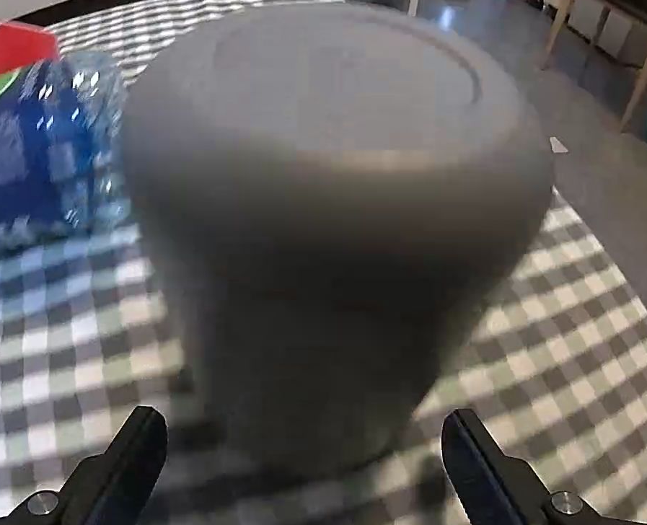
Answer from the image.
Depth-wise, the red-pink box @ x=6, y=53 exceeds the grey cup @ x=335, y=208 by 128 mm.
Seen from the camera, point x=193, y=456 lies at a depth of 116 mm.
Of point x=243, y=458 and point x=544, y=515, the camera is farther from point x=243, y=458.
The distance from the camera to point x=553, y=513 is 67 mm.
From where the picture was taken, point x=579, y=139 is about 1218 mm away.
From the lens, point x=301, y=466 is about 108 mm away.
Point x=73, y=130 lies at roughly 123 mm from the camera.
